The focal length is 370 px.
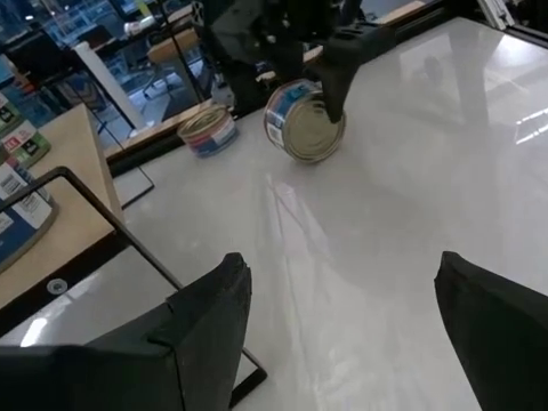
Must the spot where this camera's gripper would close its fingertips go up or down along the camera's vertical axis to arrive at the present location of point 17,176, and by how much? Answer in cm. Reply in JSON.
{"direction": "up", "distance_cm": 3.5}

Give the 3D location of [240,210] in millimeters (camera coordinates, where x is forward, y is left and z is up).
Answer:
(427, 37, -6)

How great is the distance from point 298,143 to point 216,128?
0.197m

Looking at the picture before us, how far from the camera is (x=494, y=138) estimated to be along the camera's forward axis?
324 millimetres

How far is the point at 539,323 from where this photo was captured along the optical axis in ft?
0.198

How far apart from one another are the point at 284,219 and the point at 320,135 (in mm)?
104

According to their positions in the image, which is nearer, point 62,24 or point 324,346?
point 324,346

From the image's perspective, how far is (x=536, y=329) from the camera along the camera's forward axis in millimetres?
60

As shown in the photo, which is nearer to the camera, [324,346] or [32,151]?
[324,346]

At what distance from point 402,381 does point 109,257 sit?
6.81 inches

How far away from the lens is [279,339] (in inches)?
10.65

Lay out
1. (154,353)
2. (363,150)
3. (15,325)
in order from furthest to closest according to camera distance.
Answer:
(363,150)
(15,325)
(154,353)

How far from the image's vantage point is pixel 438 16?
22.60 inches

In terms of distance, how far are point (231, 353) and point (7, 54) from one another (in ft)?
14.709

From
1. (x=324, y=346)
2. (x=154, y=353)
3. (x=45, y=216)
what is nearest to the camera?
(x=154, y=353)

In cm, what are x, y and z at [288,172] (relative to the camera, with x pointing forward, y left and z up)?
(44.1, -1.8, 3.9)

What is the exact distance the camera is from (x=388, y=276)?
10.51 inches

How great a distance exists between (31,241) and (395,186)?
0.277 meters

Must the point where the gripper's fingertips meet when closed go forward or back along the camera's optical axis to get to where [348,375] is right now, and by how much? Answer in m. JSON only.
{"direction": "forward", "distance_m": 0.118}

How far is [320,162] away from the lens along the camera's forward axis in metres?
0.428

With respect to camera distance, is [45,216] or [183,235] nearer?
[45,216]

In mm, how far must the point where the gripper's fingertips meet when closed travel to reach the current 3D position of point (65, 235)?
148

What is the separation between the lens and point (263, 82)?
0.624 meters

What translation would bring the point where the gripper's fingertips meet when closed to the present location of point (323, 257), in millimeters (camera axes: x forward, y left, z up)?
(204, -22, -24)

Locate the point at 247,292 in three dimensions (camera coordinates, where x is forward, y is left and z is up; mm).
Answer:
(100, 7, -23)

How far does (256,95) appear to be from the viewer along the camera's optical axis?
62.1cm

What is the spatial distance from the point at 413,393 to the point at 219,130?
44.9cm
